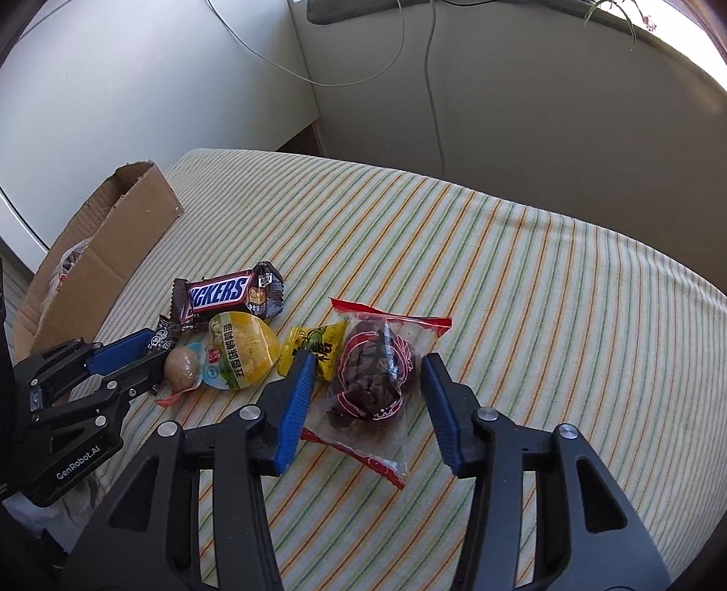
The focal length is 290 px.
**what is distance of pixel 505,454 to the camera
Answer in centimeters. Roughly is fine. Write numbers in words.**
Six centimetres.

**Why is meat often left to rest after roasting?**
Resting allows the meat to retain more of its juices when it is carved.

**Let me check the distance from pixel 381,231 to the striped cloth at 525,273. Answer in centimeters. Roughly is fine. Write numbers in words.**
Nine centimetres.

**Looking at this photo, is pixel 143,144 or the striped cloth at 525,273 farther from where the picture was taken?**
Pixel 143,144.

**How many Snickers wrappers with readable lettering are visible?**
One wrapper

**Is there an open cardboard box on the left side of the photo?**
Yes, an open cardboard box is on the left side.

**Is pixel 381,231 farther from the camera than pixel 376,92, or is it the other way around?**
Pixel 376,92.

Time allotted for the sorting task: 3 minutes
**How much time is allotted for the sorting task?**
The time allotted for the sorting task is 3 minutes.

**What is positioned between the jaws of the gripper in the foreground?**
A dark item in clear wrapping with red ends

